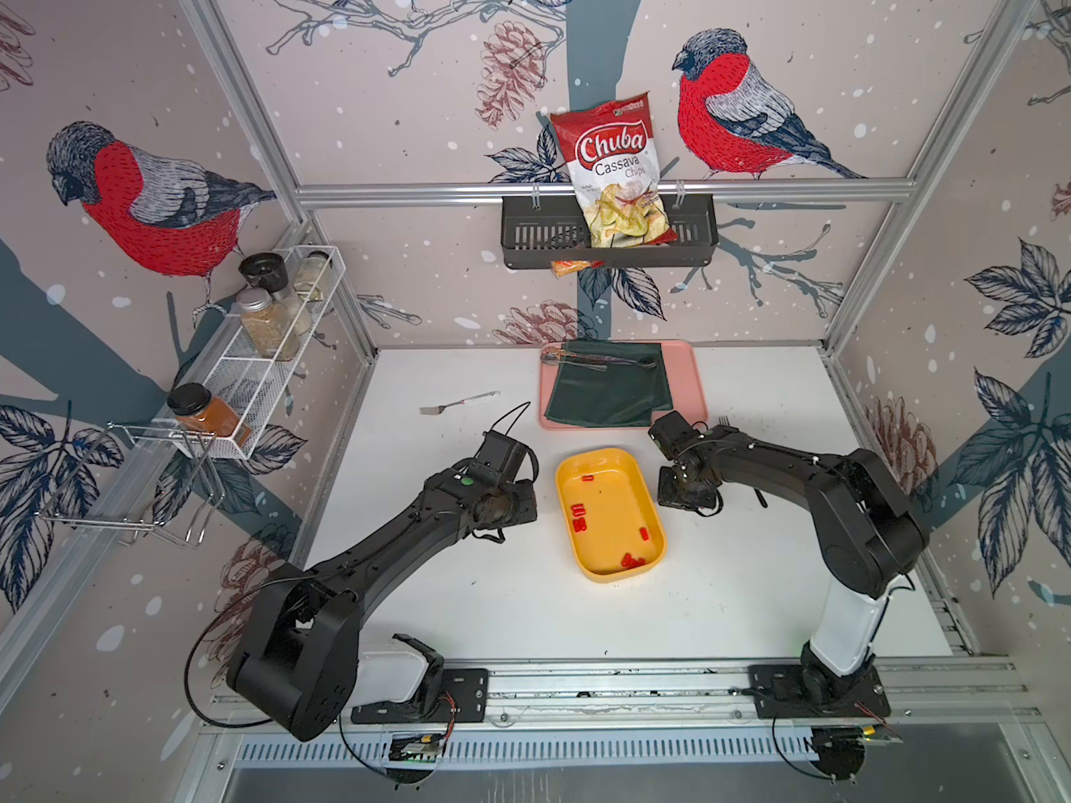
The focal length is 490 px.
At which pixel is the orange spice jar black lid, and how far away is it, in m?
(193, 405), 0.596 m
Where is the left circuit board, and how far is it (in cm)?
(409, 747), 71.6 cm
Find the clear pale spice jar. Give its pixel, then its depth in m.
(308, 271), 0.868 m
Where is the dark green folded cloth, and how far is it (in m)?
(597, 383), 1.153 m
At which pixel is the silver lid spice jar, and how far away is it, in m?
(267, 321), 0.727 m
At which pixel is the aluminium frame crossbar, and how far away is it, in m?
(308, 193), 0.943 m
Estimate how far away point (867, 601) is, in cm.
51.7
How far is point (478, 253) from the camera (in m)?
1.092
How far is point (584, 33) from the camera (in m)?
0.782
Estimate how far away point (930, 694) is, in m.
0.756
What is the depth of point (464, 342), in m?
1.269
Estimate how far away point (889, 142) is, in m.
0.913
